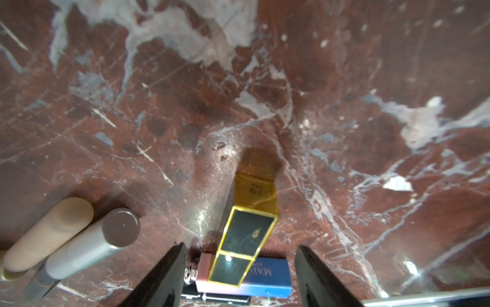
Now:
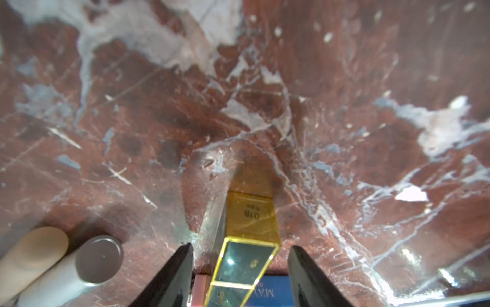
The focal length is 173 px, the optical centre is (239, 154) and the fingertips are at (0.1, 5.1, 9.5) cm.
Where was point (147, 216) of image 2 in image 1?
[163, 192]
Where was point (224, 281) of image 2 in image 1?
[229, 251]
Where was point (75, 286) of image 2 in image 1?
[100, 249]
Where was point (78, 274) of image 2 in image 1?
[104, 237]
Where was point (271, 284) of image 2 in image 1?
[269, 265]
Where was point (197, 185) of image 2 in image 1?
[210, 166]
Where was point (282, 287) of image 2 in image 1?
[280, 269]
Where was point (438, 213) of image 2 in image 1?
[422, 203]
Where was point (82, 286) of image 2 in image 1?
[107, 249]
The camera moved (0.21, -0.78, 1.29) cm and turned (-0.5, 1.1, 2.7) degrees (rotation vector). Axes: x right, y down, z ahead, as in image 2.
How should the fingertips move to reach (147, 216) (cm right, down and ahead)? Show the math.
Same point in image 1: (163, 192)
Lens distortion: small, but non-square pixels can throw off triangulation
Depth ≈ 9.3 cm
Right of the camera ≈ -4.9 cm
Down from the camera ≈ 3.1 cm
Offset = (right, down, depth) − fingertips = (-4.9, 3.1, 9.3) − (0.1, 5.1, 9.5) = (-5.0, -2.0, -0.2) cm
Would closing now pinch that exact spot? no
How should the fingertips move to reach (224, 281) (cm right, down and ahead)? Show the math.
Same point in image 1: (229, 251)
Lens distortion: small
With the camera's turn undone = (229, 251) rotated by (0.5, -1.1, -2.7) degrees = (230, 250)
Parallax in y = 250 − 281 = -31 px
Pixels from centre = 250 − 154 = 96 px
Depth = (focal length × move down − pixels from centre × move ahead) / parallax = (173 × (-0.78) − 96 × 1.29) / (-31) = (-134.94 − 123.84) / (-31) = -258.78 / (-31) = 8.3 cm
Right of the camera ≈ -0.7 cm
Down from the camera ≈ 5.7 cm
Offset = (right, down, depth) − fingertips = (-0.7, 5.7, 8.3) − (0.1, 5.1, 9.5) = (-0.8, 0.6, -1.2) cm
Would closing now pinch that exact spot? yes
